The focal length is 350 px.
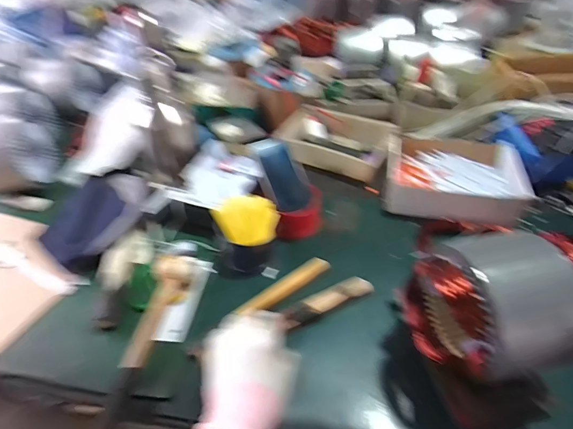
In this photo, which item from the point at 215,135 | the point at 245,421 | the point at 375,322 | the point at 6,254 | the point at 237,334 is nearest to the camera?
the point at 245,421

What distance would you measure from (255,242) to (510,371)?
39.7 cm

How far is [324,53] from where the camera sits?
126.6cm

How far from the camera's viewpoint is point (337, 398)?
47.7 cm

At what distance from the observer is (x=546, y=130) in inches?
28.72

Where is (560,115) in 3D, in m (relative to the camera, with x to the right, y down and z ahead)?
(0.598, -0.217, 0.752)

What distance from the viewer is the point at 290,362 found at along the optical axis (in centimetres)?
44.2

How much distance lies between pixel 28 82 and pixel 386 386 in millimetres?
1113

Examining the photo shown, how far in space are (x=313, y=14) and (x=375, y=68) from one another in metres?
0.60

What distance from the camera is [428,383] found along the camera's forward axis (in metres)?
0.47

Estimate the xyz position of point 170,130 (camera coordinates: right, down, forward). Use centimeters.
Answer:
(-25.0, -18.1, 76.1)

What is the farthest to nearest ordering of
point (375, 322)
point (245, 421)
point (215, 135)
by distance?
point (215, 135) → point (375, 322) → point (245, 421)

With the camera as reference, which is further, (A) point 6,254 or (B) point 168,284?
(A) point 6,254

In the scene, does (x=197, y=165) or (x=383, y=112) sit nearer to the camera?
(x=197, y=165)

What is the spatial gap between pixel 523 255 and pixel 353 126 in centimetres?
47.6

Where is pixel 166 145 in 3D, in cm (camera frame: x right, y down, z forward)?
(-26.3, -15.0, 76.8)

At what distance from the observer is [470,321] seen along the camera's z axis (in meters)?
0.35

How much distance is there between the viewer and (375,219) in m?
0.69

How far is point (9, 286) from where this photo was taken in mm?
676

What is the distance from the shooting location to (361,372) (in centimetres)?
49.5

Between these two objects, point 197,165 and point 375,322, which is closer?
point 375,322

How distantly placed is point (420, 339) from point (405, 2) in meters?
1.38

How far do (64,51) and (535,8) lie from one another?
2056 mm
